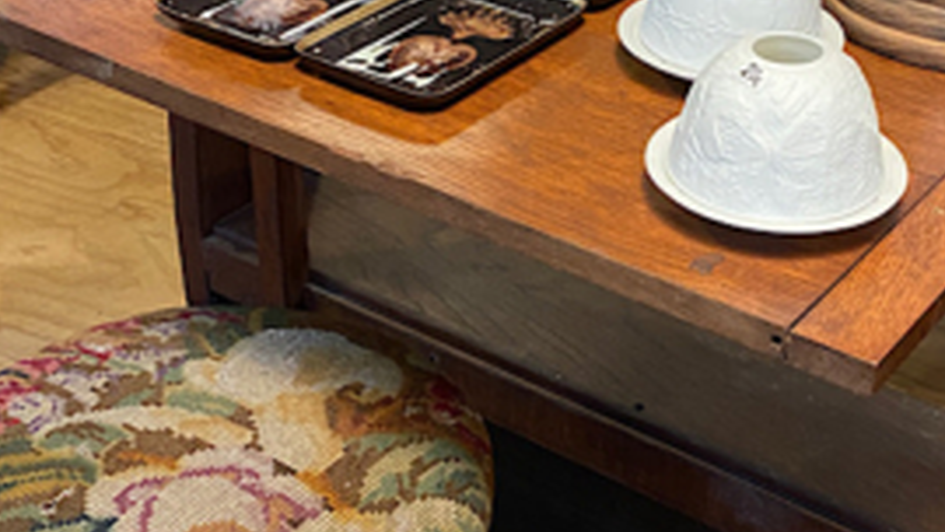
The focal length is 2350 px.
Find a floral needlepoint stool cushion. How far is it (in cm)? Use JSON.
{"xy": [190, 519], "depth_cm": 138.7}
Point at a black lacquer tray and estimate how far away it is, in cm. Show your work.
Location: (442, 36)
Edge pixels: (306, 68), (582, 1)
Span in pixels = √((582 − 306)² + (68 − 1)²) = 284 px
Actual span ≈ 17.7 cm
Distance = focal length × actual span ÷ span in pixels = 2350 × 17.7 ÷ 284 = 146.5 cm
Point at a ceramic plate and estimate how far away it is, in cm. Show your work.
Location: (778, 222)
Edge pixels: (652, 180), (894, 204)
Span in pixels = √((894 − 652)² + (204 − 180)²) = 243 px
Actual span ≈ 13.7 cm
Distance = focal length × actual span ÷ span in pixels = 2350 × 13.7 ÷ 243 = 132.5 cm
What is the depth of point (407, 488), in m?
1.43
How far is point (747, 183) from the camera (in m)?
1.29
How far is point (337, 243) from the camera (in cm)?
195.9
